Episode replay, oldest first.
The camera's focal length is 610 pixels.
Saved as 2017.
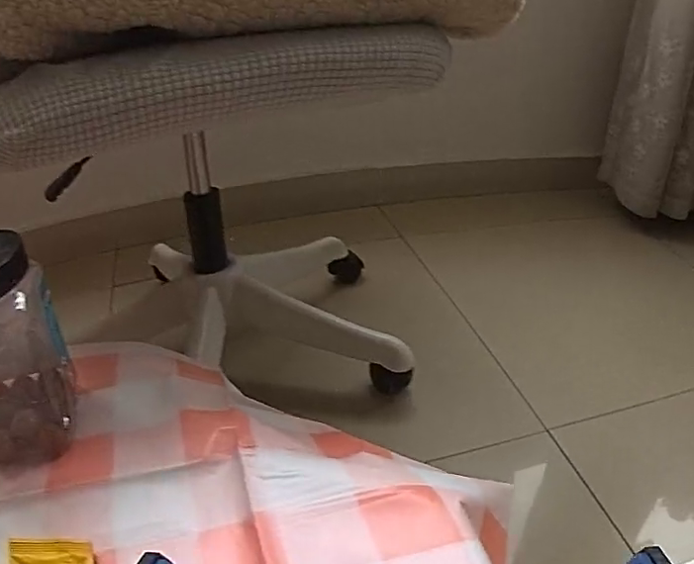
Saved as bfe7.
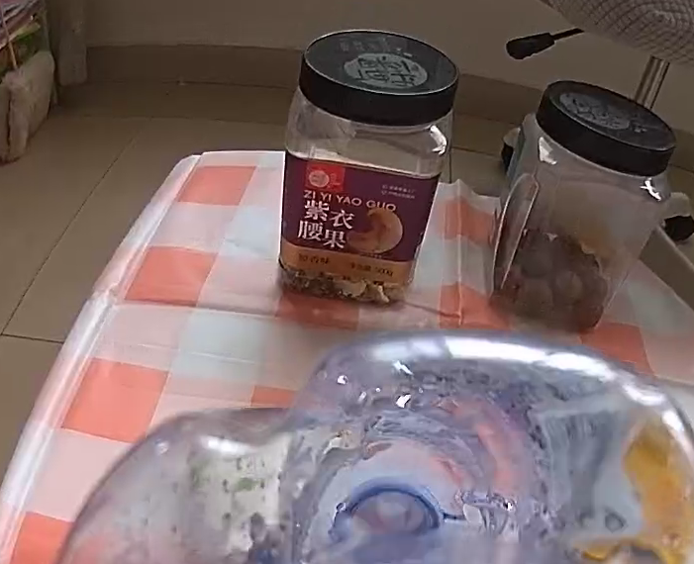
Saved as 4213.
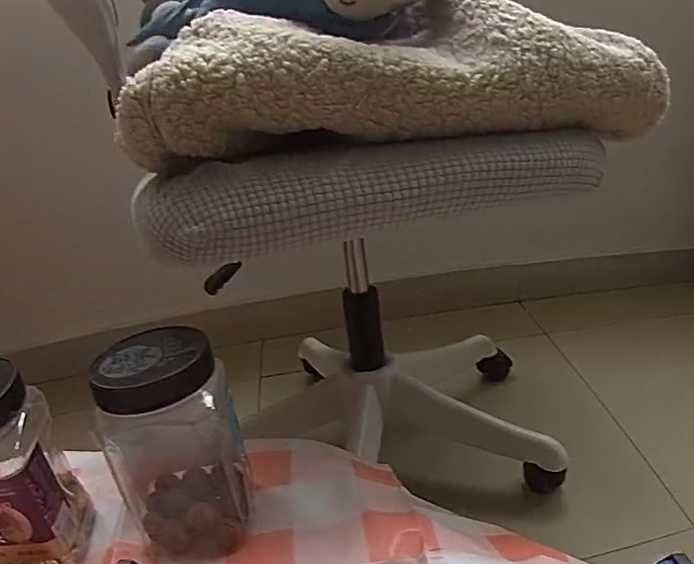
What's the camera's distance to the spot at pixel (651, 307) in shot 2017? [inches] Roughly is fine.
42 in.

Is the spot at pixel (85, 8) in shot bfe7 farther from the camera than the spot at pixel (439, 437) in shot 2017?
Yep.

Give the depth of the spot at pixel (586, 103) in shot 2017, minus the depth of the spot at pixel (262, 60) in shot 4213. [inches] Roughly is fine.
37 in.

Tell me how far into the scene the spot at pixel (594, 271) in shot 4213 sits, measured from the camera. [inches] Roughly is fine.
55 in.

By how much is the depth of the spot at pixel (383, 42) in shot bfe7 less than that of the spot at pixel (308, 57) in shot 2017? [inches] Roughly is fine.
5 in.

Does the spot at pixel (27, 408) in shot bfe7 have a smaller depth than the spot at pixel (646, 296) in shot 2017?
Yep.

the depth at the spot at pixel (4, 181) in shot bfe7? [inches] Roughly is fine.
39 in.

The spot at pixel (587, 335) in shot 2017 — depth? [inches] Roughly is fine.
39 in.

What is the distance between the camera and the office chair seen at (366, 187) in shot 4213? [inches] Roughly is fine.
20 in.

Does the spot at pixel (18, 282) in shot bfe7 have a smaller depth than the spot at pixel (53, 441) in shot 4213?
Nope.

